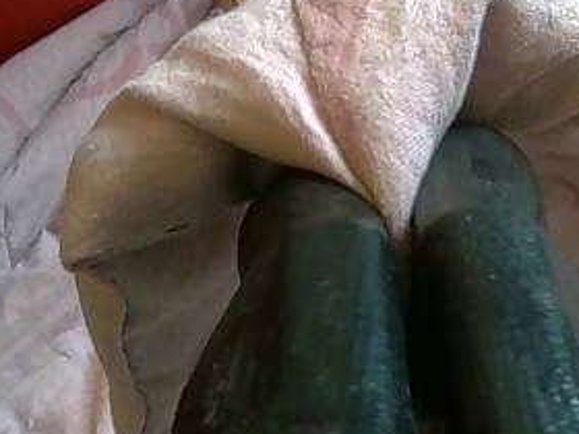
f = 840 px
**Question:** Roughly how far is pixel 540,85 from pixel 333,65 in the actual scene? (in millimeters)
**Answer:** That's roughly 29 millimeters.

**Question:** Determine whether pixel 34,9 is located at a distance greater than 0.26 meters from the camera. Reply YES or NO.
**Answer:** YES

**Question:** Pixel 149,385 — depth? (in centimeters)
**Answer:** That's 11.0 centimeters.

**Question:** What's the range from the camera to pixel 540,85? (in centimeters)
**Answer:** It's 9.5 centimeters away.

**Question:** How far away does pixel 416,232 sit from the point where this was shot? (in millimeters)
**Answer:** I'd say 77 millimeters.

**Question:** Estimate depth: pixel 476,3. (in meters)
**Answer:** Close to 0.088 meters.

